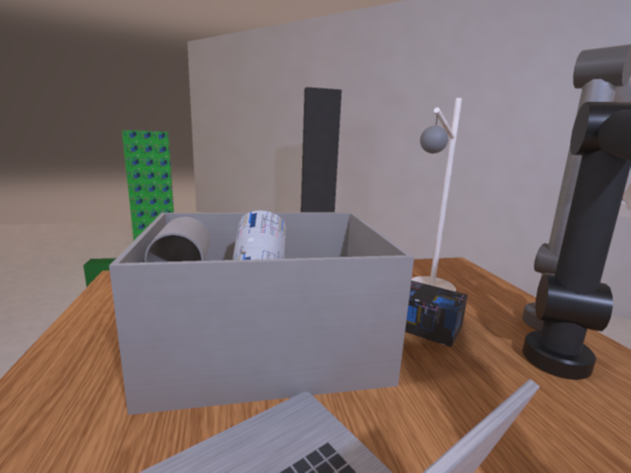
**Is the spot at 240,389 more remote from the camera than the box located at 435,313? Reply YES or NO.**
NO.

**Tell me which of the ball located at 434,139 and the spot at 159,335 sits nearer to the lens.**
spot at 159,335

**closer to camera: the spot at 617,69 or the spot at 217,314?**
spot at 217,314

